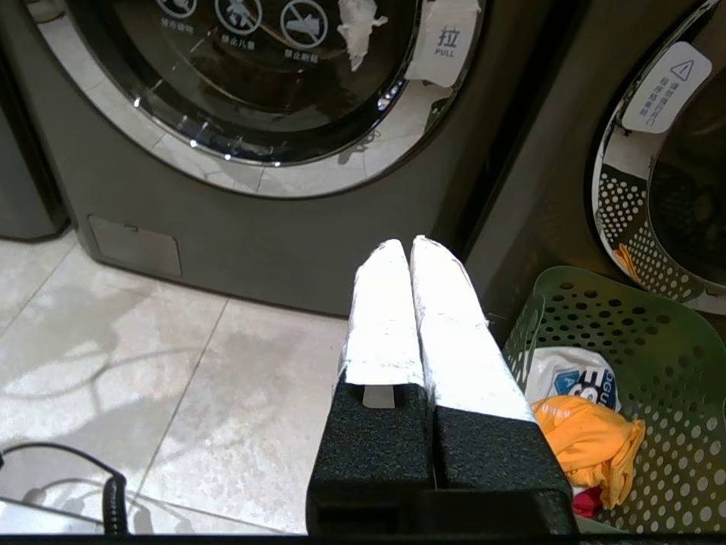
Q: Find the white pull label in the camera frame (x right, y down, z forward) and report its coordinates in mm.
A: (332, -211, 515)
